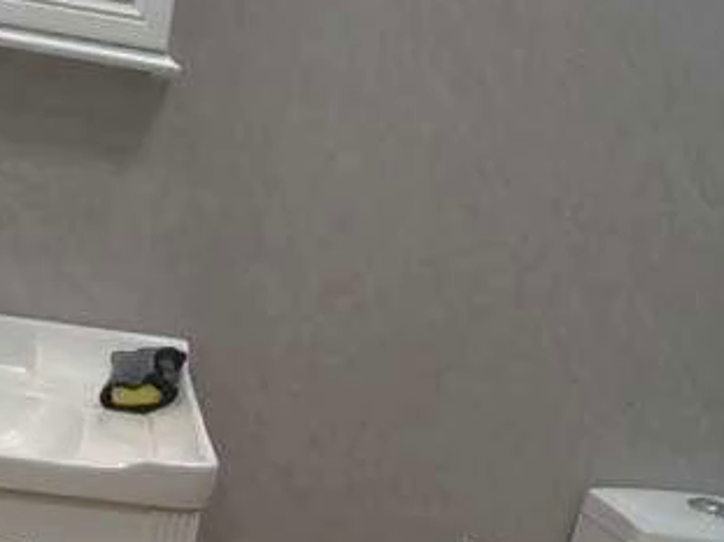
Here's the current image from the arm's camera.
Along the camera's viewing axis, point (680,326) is 1.4 m out.
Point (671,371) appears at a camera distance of 1.4 m.
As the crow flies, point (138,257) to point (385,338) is 0.4 m.
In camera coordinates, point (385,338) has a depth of 1.3 m.
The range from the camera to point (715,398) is 1.4 m.
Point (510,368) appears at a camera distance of 1.3 m.
